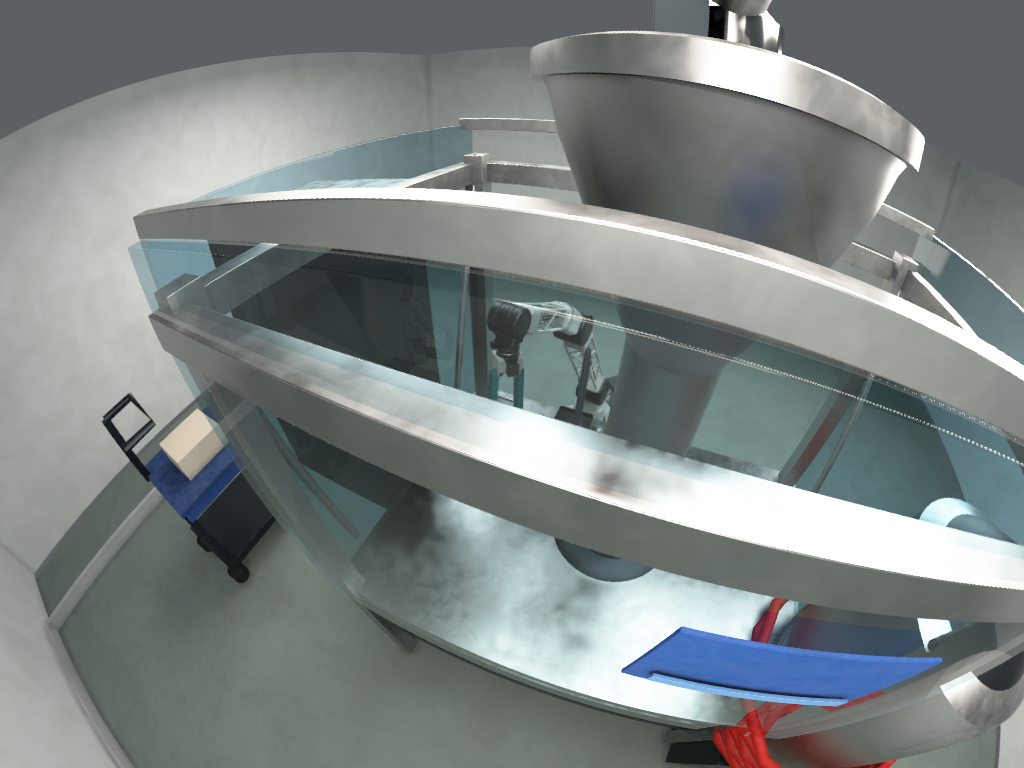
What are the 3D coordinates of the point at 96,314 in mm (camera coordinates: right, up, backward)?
(-3449, 577, -2006)

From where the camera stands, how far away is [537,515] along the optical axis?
0.29 meters

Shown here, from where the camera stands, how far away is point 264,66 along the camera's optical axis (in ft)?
8.52

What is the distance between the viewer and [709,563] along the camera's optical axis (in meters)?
0.24

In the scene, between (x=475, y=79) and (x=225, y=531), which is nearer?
(x=225, y=531)

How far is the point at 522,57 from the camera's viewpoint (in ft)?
14.04

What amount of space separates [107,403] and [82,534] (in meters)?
1.22

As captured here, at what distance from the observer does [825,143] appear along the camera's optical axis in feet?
0.95

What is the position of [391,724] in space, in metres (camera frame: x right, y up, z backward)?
(-0.604, -1.707, -1.436)

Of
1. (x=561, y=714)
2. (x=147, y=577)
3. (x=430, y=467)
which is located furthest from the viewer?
(x=147, y=577)

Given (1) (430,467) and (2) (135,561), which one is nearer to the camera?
(1) (430,467)

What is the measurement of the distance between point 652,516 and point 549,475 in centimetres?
7.4

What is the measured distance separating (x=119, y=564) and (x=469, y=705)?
9.238ft

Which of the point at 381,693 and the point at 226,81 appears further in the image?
the point at 226,81

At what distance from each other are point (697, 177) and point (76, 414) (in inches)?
167.36

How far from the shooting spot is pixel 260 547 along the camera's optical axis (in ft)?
7.06

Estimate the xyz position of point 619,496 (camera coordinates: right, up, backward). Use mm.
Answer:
(70, -74, -249)

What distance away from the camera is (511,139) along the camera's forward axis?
202.74 inches

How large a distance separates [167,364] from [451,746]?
12.678 feet

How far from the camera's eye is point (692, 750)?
3.609ft

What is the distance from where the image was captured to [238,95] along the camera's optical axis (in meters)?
2.52

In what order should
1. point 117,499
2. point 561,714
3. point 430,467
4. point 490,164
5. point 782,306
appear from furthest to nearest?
point 117,499
point 561,714
point 490,164
point 430,467
point 782,306

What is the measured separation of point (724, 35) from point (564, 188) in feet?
2.69
